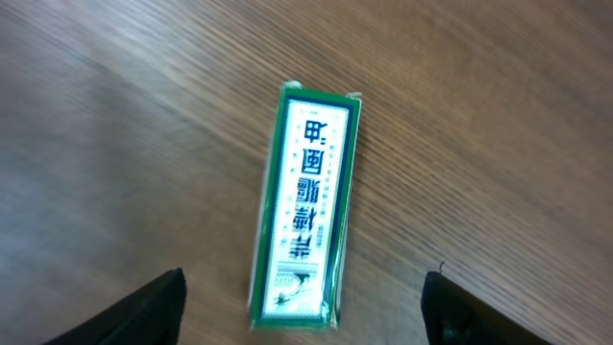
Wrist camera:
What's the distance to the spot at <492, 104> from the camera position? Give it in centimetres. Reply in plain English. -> The z-distance from the camera to the spot at <492, 104> is 15.8 cm.
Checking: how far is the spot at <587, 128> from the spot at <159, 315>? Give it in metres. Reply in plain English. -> Measured point to point, the spot at <587, 128> and the spot at <159, 315> are 0.217 m apart.
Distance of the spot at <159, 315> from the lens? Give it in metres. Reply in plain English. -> In camera coordinates, the spot at <159, 315> has a depth of 0.078 m.
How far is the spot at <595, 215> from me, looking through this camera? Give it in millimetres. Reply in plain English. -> Along the camera's viewing axis, the spot at <595, 215> is 167 mm out.
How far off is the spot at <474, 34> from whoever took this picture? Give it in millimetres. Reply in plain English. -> Looking through the camera, the spot at <474, 34> is about 157 mm away.
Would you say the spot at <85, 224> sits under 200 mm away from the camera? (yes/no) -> Yes.
